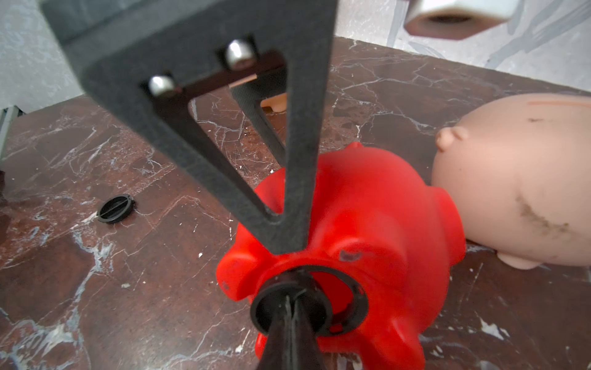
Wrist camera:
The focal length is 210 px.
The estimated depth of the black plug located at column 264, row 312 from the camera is 0.094 m.
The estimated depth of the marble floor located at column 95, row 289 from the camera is 0.179 m.
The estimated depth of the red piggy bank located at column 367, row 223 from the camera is 0.074 m.
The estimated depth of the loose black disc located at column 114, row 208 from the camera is 0.230 m.
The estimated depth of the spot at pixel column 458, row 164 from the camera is 0.142 m.
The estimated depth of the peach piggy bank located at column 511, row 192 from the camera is 0.121 m.
